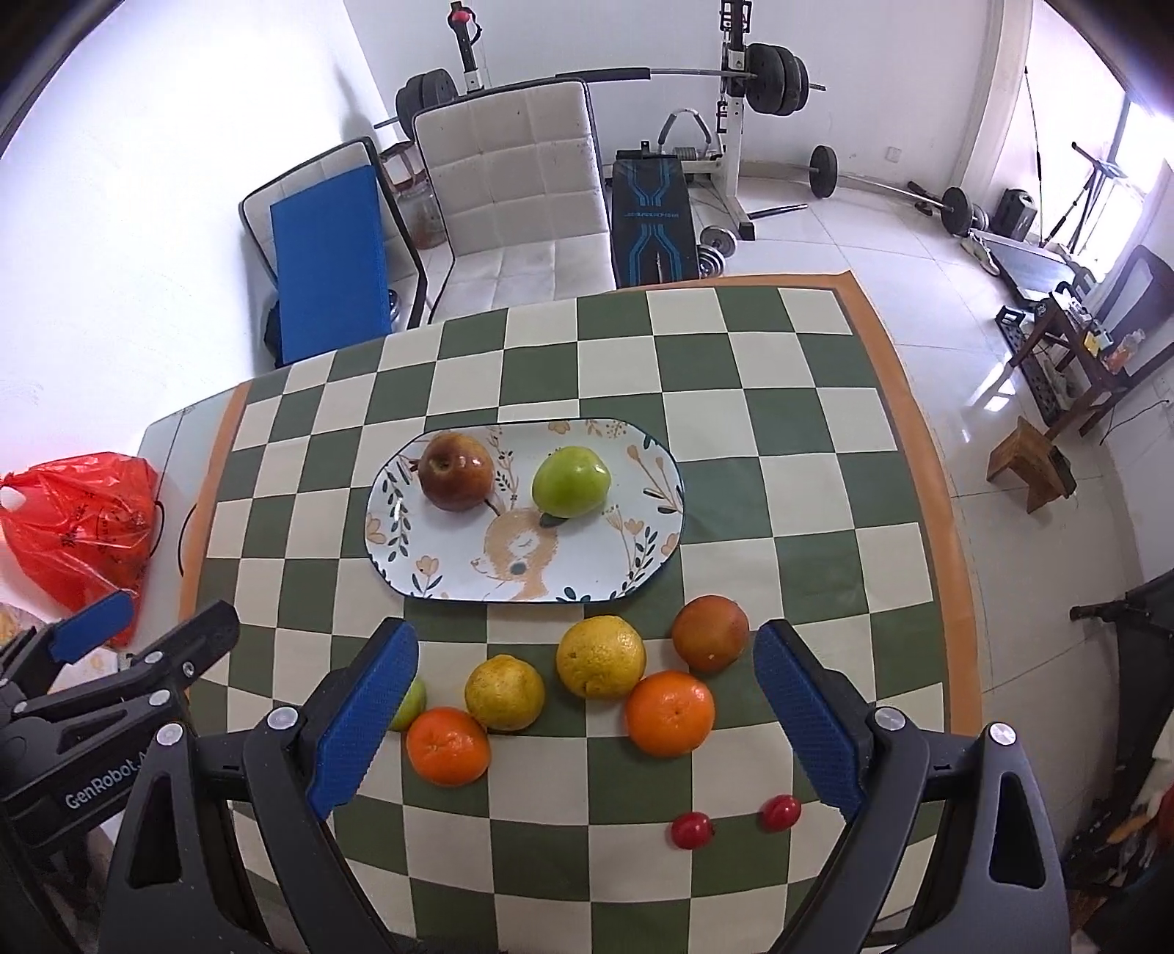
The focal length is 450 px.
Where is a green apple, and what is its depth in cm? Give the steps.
Location: (571, 481)
Edges: (531, 491), (610, 472)
Size in pixels = √((610 - 531)² + (491 - 472)²) = 81 px
Physical size ≈ 6.1 cm
Depth = focal length × physical size / size in pixels = 450 × 6.1 / 81 = 33.9 cm
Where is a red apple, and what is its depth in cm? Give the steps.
Location: (456, 470)
Edges: (455, 431), (455, 511)
Size in pixels = 511 - 431 = 80 px
Physical size ≈ 6.4 cm
Depth = focal length × physical size / size in pixels = 450 × 6.4 / 80 = 36.0 cm
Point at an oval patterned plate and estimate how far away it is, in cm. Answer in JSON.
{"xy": [441, 573], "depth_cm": 36.1}
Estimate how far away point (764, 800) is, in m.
0.267
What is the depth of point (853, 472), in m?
0.359
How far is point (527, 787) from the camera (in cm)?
29.5
